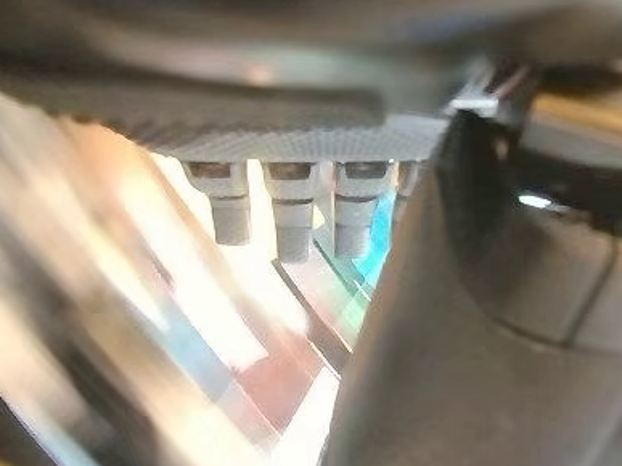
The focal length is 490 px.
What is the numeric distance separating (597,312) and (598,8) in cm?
2.9

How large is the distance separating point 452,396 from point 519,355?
0.011 meters

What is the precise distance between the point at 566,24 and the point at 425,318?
0.033 m

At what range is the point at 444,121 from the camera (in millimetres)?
67

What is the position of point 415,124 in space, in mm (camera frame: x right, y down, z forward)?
(14, -14, 69)

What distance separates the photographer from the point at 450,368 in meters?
0.057

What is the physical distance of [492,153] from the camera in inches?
2.11

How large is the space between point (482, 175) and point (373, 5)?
2.0 cm

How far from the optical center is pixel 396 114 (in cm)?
6.3

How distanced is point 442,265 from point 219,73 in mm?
33

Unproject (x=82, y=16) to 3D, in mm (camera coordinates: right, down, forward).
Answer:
(-23, -21, 56)

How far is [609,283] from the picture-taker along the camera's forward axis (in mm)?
47

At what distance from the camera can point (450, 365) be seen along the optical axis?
0.057 metres

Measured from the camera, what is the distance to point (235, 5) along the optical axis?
52 mm

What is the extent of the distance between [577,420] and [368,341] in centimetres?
3.0

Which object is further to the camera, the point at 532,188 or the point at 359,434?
the point at 359,434

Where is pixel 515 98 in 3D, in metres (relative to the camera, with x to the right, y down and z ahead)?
(0.022, -0.014, 0.053)

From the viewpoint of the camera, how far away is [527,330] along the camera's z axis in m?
0.051

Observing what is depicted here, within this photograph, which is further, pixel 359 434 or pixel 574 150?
pixel 359 434

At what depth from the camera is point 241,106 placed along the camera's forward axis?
2.56 inches

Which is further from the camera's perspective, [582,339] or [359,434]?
[359,434]
